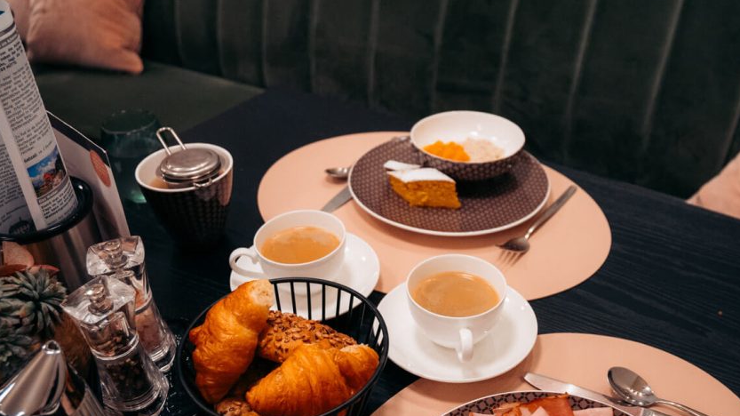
The z-distance from the camera to the silver spoon at pixel column 648, row 397 is 26.3 inches.
Tip to tip, the round pink placemat at pixel column 403, row 247 measures about 15.2 inches.
The depth of the round pink placemat at pixel column 403, row 247 is 34.0 inches.
